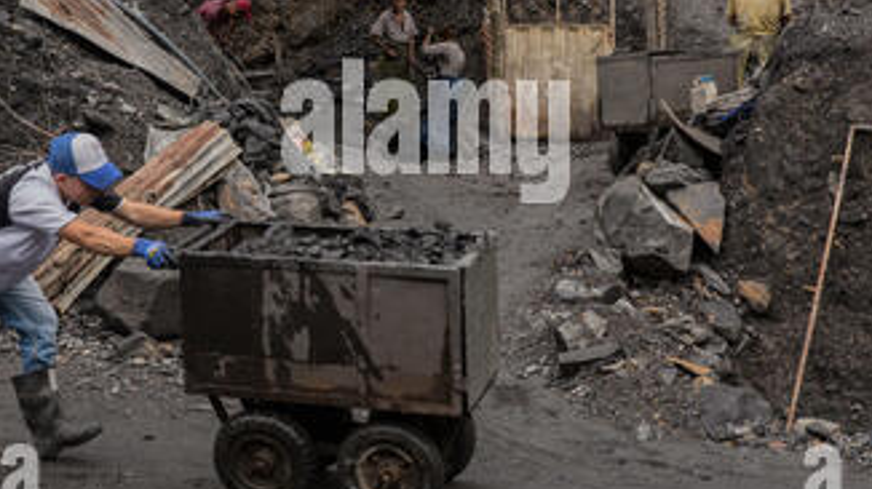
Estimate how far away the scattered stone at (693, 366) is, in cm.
790.6
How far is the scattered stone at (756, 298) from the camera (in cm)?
853.1
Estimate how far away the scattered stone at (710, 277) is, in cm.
873.4
